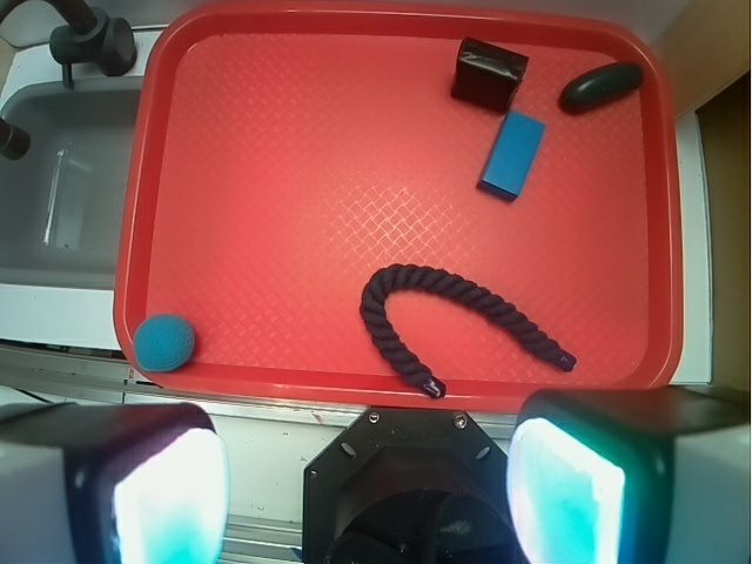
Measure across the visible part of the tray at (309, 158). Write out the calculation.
True size ≈ 44.3 cm
Edge pixels: (129, 191), (679, 220)
Apparent size = √((679 − 129)² + (220 − 191)²) = 551 px
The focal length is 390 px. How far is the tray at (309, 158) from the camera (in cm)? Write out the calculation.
Depth = focal length × true size ÷ apparent size = 390 × 44.3 ÷ 551 = 31.4 cm
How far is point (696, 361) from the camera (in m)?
0.299
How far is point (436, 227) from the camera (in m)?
0.308
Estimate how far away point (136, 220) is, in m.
0.310
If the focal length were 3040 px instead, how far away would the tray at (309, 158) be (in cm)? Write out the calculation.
Depth = focal length × true size ÷ apparent size = 3040 × 44.3 ÷ 551 = 244.4 cm
